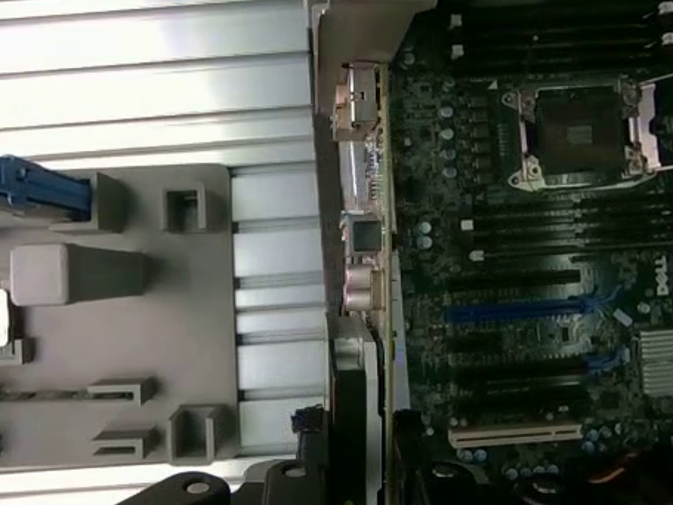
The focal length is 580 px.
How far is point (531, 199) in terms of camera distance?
396 millimetres

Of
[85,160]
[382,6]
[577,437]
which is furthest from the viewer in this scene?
[85,160]

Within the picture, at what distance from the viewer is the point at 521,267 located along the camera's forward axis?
39.5 cm

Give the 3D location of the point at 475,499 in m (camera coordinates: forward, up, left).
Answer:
(0.097, -0.041, -0.023)

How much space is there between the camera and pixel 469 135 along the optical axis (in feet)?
1.301

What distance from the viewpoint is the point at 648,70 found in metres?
0.399

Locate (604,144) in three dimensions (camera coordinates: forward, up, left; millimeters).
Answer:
(397, 74, -182)

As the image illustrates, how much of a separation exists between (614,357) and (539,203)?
0.115 metres

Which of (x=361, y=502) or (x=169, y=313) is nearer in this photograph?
(x=361, y=502)

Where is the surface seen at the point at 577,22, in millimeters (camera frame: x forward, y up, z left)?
(398, 157, -165)

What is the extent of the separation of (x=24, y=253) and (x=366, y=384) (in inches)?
7.92

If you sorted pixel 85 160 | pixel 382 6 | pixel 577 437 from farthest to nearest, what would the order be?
1. pixel 85 160
2. pixel 577 437
3. pixel 382 6

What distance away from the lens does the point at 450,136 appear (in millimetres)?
389

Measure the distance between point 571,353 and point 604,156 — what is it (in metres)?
0.136

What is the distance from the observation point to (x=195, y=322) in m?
0.408

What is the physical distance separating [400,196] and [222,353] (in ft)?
0.539

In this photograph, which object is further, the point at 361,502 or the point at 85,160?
the point at 85,160

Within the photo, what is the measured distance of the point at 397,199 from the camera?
393 mm

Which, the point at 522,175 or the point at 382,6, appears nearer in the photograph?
the point at 382,6

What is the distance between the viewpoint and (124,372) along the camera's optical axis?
1.332 feet

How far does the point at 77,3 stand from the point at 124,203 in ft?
0.495

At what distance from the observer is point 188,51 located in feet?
1.365

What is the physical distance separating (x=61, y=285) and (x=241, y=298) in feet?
0.520
